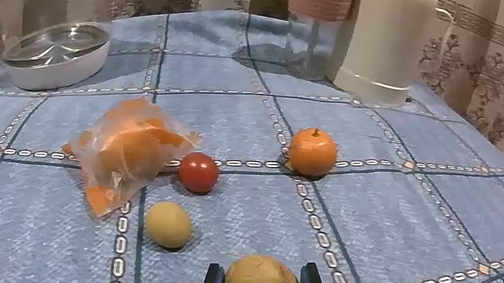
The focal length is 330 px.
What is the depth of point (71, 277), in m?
0.157
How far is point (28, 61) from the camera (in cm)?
30.1
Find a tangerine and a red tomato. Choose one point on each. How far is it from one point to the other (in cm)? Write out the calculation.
Tangerine: pixel (313, 152), depth: about 25.2 cm
Red tomato: pixel (199, 173), depth: about 22.3 cm
Offset across the image: about 8.4 cm
Depth offset = 25.2 - 22.3 = 2.9 cm
Total distance = sqrt(offset across the image^2 + depth offset^2) = sqrt(8.4^2 + 2.9^2) = 8.9 cm
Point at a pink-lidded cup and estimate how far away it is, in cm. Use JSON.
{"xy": [323, 12], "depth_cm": 37.4}
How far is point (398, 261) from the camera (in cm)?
20.9
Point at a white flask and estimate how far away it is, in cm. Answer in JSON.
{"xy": [395, 17], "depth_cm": 35.9}
